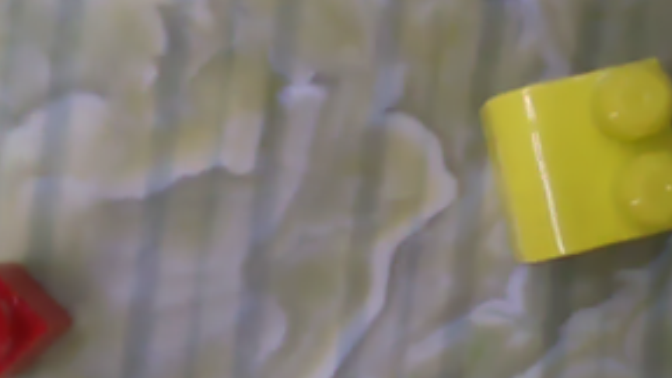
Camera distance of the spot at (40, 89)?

It's roughly 412 millimeters from the lens.

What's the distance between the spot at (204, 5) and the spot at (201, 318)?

About 120 millimeters apart.

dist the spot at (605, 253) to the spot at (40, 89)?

approx 226 millimeters

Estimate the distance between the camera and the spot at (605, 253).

408 millimeters or so.

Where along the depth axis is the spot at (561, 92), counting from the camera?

Roughly 374 millimeters.

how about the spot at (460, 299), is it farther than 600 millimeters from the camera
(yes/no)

No

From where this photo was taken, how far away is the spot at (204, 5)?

Around 414 millimeters.

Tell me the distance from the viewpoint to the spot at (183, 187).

410 millimeters or so.

